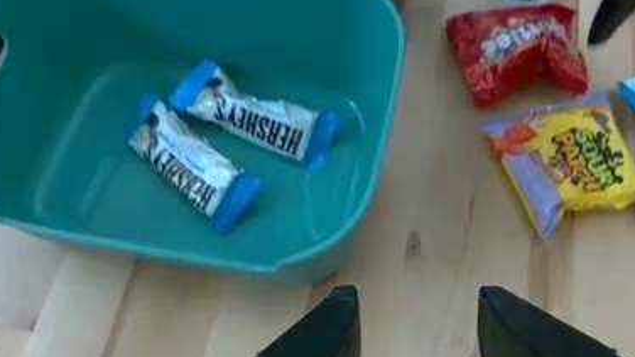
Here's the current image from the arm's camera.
Ignoring left-right and up-down, how far ahead of the fingers along the gripper's pointing direction is the teal bin near (31,183) (mm)? A rough figure will do. Leave out the unit.
Answer:
181
L/R offset to the teal bin near (31,183) from the tips (mm)? A rough figure will do. Leave out the unit. Positive means right.
Answer:
-193
